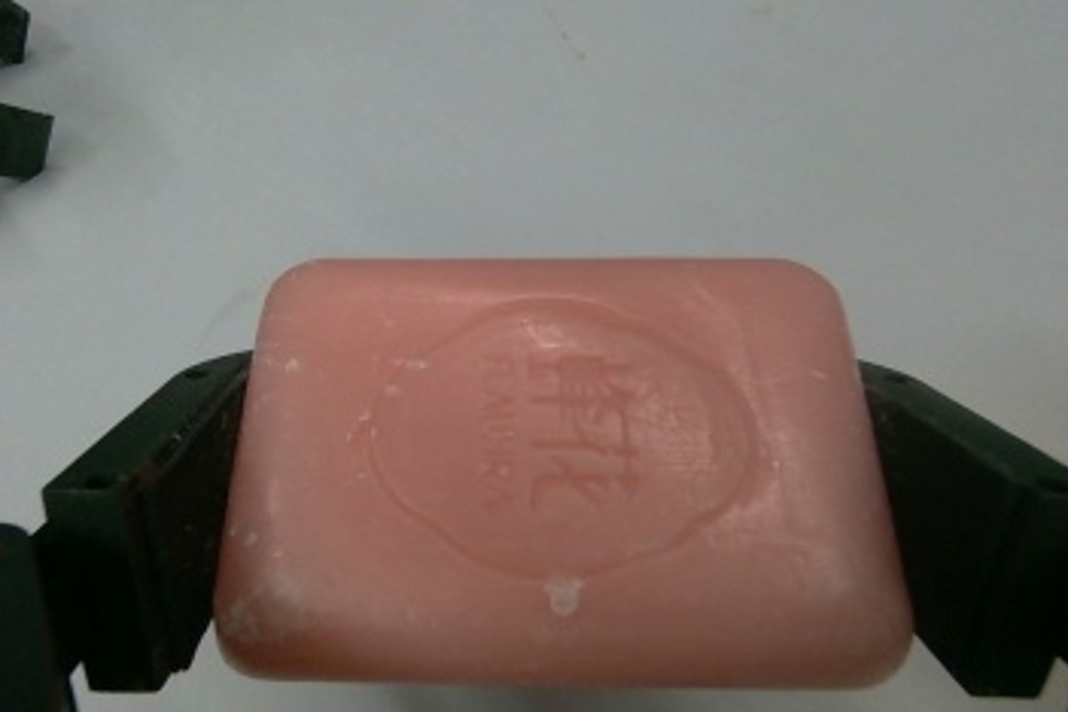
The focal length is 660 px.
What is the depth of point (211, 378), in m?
0.087
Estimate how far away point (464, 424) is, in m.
0.075
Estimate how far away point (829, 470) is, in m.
0.073
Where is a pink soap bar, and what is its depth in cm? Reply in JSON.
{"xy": [558, 491], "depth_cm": 7.2}
